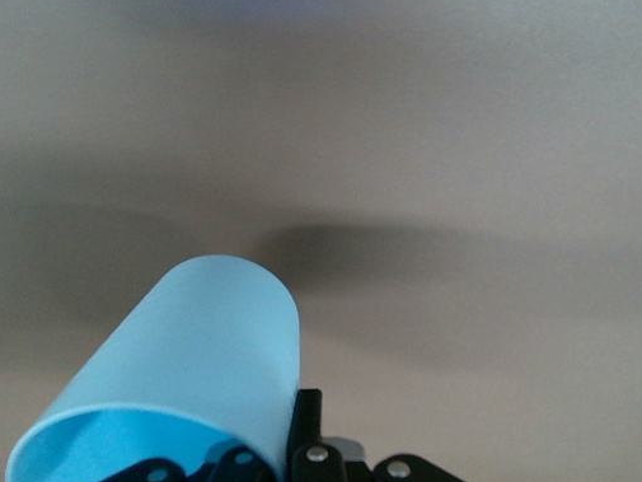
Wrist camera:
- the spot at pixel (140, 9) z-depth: 17.2 centimetres
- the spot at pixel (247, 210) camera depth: 21.0 centimetres
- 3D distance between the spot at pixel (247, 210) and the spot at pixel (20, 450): 11.7 centimetres
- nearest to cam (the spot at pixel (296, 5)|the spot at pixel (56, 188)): the spot at pixel (296, 5)
